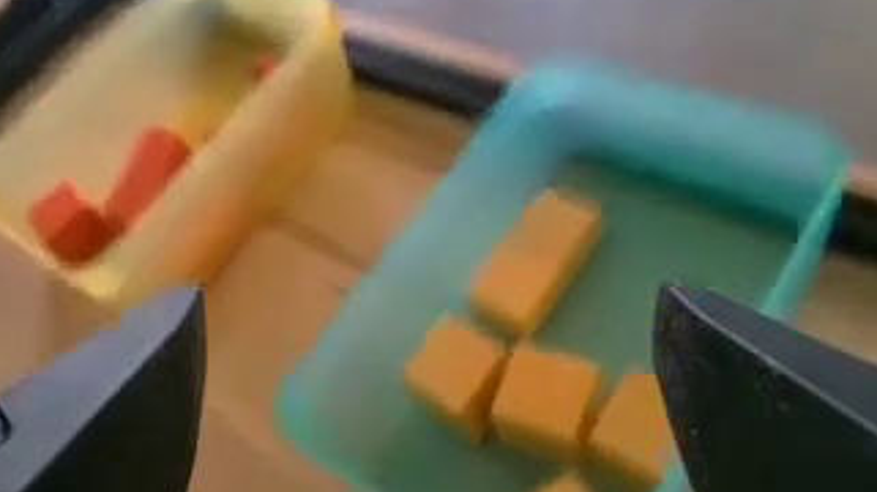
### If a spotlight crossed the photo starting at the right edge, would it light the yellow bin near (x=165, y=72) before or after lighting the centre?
After.

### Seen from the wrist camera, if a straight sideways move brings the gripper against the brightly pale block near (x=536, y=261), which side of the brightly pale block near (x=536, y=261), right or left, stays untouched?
Right.

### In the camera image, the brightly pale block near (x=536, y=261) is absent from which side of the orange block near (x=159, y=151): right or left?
Left.

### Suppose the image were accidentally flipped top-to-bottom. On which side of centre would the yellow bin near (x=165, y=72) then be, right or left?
Left.

